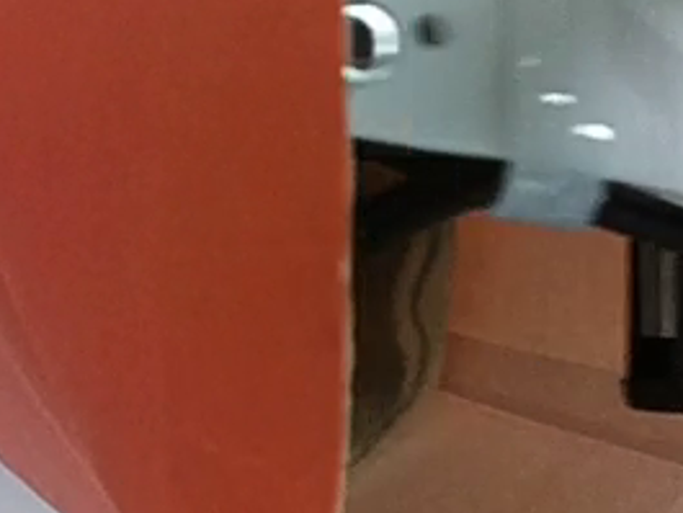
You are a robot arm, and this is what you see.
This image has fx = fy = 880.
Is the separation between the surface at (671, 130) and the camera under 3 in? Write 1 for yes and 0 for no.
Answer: 0
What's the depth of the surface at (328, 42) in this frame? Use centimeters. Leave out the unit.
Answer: 6.6
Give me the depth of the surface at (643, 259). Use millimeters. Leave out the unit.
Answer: 123
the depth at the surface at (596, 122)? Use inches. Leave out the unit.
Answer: 4.2
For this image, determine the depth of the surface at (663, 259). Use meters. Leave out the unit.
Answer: 0.119
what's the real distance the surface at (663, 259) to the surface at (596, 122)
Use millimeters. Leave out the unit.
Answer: 25
